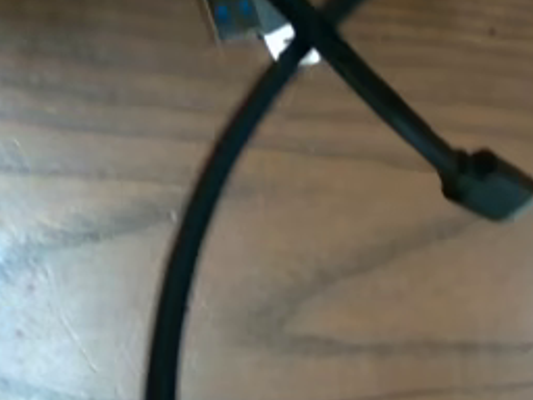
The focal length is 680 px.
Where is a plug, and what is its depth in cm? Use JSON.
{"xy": [490, 186], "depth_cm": 21.9}
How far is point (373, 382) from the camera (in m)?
0.24
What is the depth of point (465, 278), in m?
0.23
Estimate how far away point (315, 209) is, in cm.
20.4
